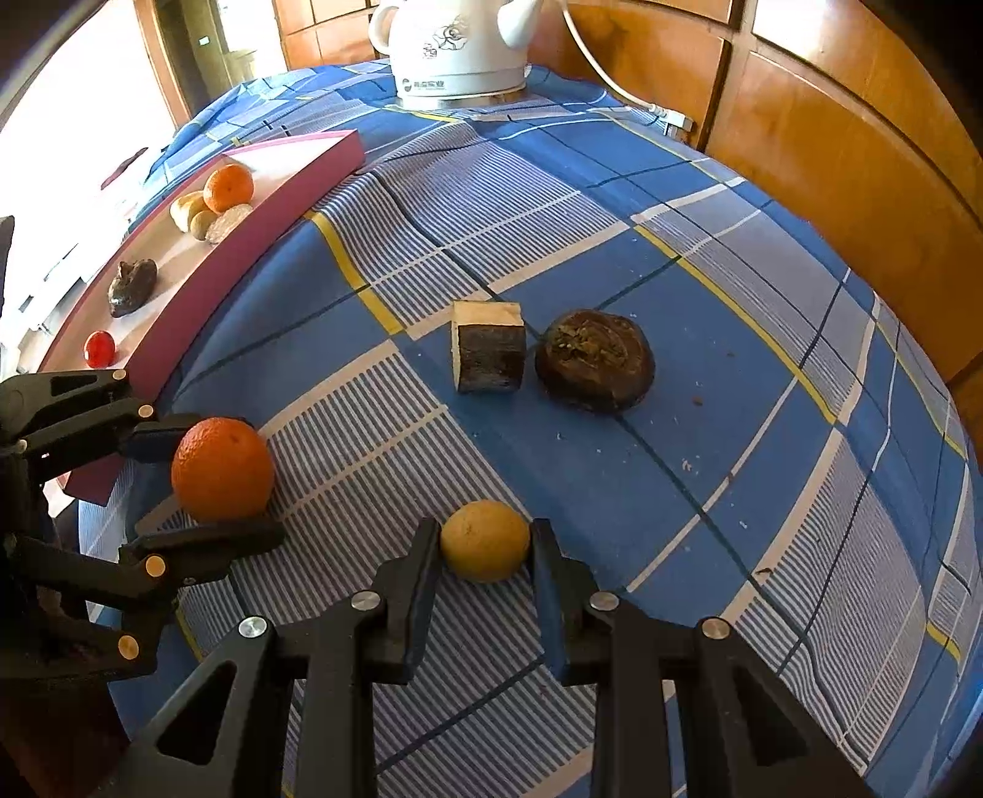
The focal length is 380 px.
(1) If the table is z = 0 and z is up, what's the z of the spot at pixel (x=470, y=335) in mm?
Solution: 29 millimetres
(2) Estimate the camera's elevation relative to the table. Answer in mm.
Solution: 127 millimetres
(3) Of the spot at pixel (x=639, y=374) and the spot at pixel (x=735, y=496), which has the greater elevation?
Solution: the spot at pixel (x=639, y=374)
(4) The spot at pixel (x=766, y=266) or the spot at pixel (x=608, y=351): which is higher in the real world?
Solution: the spot at pixel (x=608, y=351)
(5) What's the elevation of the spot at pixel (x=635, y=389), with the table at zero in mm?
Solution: 18 millimetres
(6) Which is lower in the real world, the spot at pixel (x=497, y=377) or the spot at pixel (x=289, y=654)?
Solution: the spot at pixel (x=497, y=377)
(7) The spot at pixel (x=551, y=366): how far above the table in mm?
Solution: 15 millimetres
